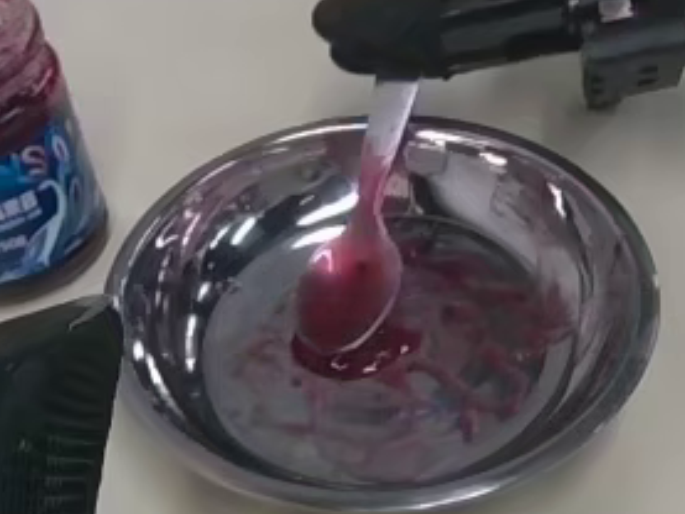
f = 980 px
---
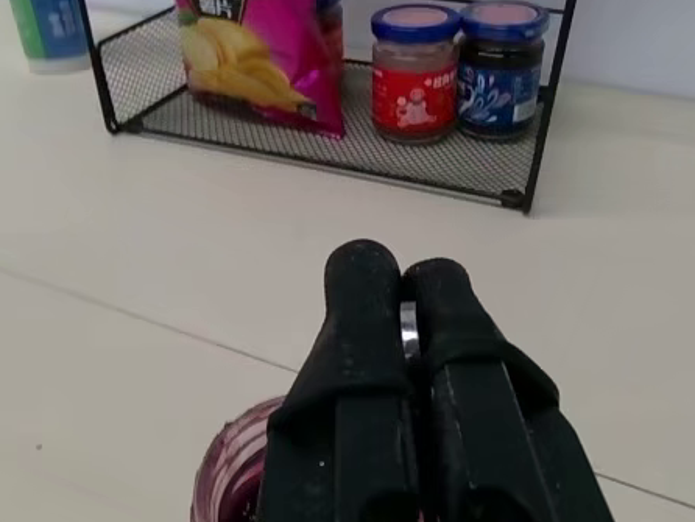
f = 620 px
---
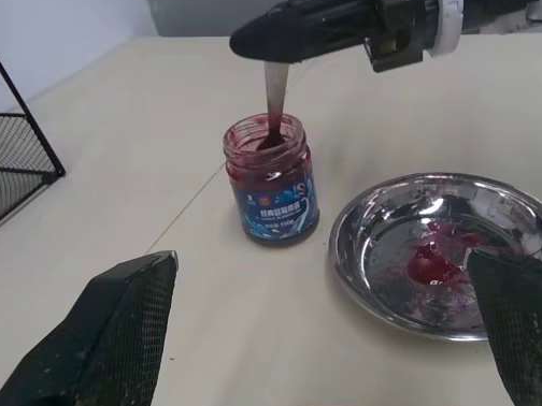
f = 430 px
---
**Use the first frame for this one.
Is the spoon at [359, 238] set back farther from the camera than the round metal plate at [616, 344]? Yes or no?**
Yes.

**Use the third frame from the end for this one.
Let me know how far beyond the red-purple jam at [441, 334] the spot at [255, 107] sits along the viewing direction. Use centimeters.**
9.3 cm.

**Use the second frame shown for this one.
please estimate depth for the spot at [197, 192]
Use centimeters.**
38.5 cm.

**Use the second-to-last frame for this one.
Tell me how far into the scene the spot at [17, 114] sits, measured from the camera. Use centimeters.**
47.1 cm.

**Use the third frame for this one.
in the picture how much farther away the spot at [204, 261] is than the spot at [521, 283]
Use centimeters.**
23.4 cm.

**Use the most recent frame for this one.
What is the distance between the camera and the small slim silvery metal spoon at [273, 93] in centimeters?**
27.2 cm.

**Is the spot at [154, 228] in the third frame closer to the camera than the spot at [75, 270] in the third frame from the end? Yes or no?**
No.

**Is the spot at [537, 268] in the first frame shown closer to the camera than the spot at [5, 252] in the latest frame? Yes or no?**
Yes.

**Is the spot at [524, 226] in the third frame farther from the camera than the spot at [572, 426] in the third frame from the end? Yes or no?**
Yes.

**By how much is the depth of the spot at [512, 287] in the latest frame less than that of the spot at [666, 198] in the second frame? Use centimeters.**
31.4 cm.

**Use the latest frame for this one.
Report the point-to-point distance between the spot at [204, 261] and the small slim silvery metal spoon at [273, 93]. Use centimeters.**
12.7 cm.

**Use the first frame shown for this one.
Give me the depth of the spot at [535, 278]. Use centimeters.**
27.3 cm.

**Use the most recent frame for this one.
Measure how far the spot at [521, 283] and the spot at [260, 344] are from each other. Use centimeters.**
19.1 cm.

